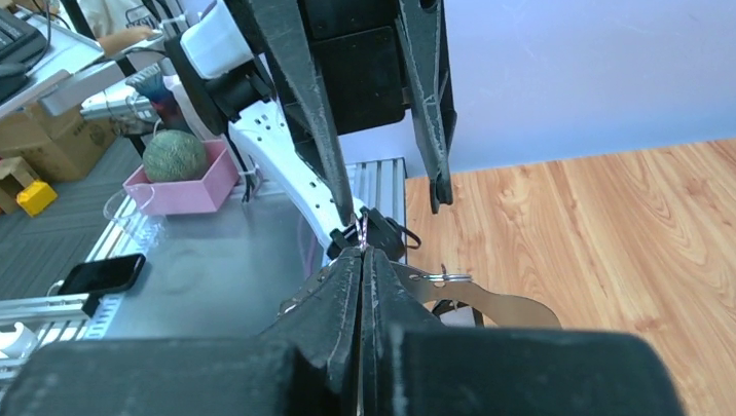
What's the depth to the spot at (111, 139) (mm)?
Approx. 2944 millimetres.

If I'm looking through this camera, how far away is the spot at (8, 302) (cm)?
Approx. 74.5 centimetres.

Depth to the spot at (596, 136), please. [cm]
Approx. 77.2 centimetres.

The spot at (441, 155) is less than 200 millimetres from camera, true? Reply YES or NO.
YES.

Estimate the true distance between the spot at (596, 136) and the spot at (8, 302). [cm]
Approx. 106.0 centimetres.

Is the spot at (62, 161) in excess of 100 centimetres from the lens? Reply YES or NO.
YES.

